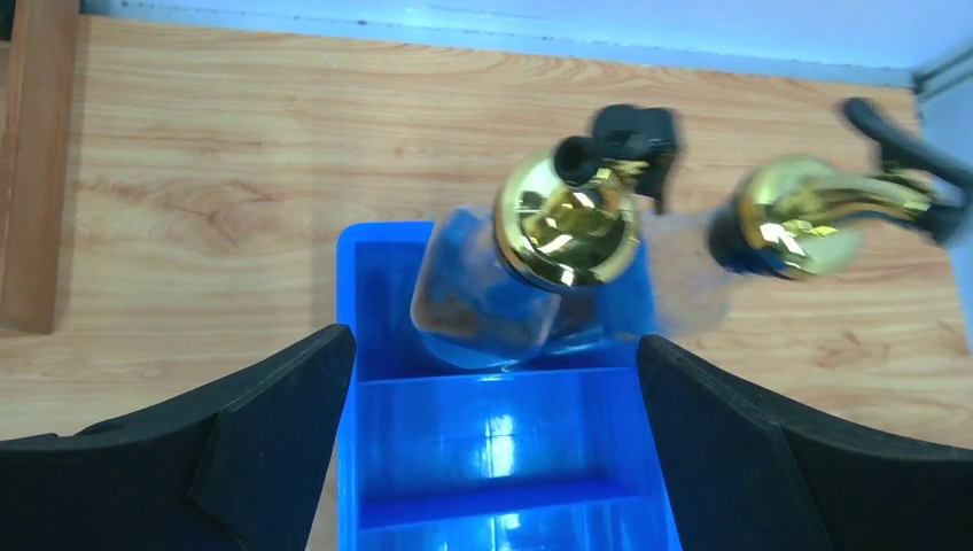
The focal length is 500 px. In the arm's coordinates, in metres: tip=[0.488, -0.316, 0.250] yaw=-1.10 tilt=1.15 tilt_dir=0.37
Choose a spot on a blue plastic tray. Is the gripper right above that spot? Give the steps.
Blue plastic tray: pixel (501, 462)
Spot straight below the gripper: (423, 384)
Error right in the picture ≈ 0.060 m
Error up in the picture ≈ -0.053 m
Picture right, in the arm's axes = (cos(yaw), sin(yaw)) = (cos(-1.10), sin(-1.10)) = (0.454, -0.891)
Picture up, in the arm's axes = (-sin(yaw), cos(yaw)) = (0.891, 0.454)
Move = error right · picture right + error up · picture up = 0.060 · (0.454, -0.891) + (-0.053) · (0.891, 0.454) = (-0.020, -0.078) m
Goal = tip + move = (0.488, -0.316) + (-0.020, -0.078) = (0.468, -0.394) m
Distance to move = √((-0.020)² + (-0.078)²) = 0.081 m
Lined up (within 0.02 m)? 0.081 ≥ 0.02, so no
